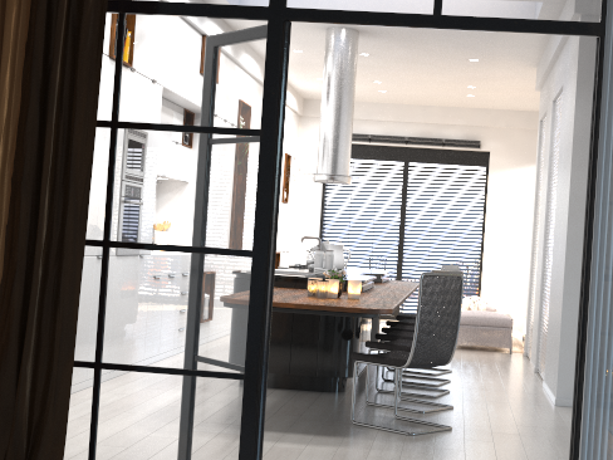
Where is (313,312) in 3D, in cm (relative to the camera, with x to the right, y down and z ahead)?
(4, 49, 659)

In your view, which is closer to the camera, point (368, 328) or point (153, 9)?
point (153, 9)

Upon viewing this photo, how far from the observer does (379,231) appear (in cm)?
1743

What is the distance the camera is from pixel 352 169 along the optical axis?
17.7 meters

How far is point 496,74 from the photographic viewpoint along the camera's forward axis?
1364 centimetres

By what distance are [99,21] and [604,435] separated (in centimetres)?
257

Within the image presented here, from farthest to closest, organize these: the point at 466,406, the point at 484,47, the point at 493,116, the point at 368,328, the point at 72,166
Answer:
the point at 493,116 > the point at 484,47 > the point at 368,328 > the point at 466,406 > the point at 72,166

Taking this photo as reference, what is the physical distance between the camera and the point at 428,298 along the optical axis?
6960 mm

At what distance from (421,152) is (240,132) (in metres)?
12.7

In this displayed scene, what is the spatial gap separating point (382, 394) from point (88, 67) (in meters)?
4.88

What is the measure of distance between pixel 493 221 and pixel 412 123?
6.42 feet

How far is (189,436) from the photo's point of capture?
4.77 m

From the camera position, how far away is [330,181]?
11369 millimetres

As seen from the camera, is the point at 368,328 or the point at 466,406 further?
the point at 368,328

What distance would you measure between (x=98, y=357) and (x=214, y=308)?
1.79 ft

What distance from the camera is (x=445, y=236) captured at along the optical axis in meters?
17.3

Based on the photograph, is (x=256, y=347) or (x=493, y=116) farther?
(x=493, y=116)

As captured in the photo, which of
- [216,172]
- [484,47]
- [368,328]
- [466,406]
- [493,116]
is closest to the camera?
[216,172]

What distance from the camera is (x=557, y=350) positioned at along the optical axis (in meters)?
8.83

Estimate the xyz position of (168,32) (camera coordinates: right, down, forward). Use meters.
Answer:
(-0.59, -0.85, 4.81)

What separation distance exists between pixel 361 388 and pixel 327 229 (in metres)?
8.67

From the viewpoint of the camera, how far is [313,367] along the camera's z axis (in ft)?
27.8

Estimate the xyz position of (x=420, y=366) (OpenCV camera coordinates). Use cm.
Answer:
(72, 87, 705)
